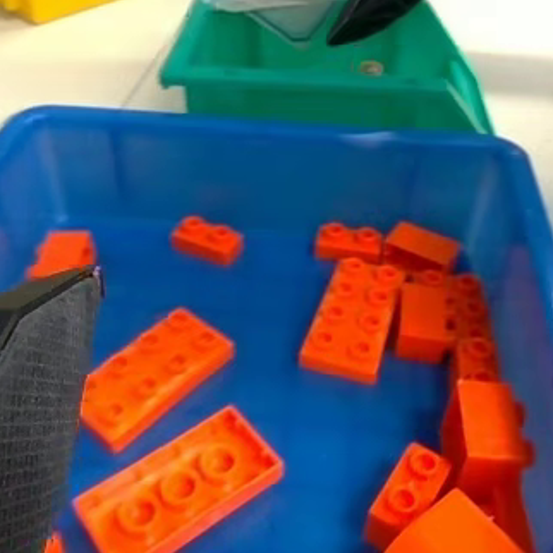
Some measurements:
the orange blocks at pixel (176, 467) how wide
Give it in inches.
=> 1.2 inches.
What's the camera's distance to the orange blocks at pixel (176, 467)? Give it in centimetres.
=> 22.1 centimetres.
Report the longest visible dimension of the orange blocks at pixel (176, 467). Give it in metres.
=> 0.061 metres.
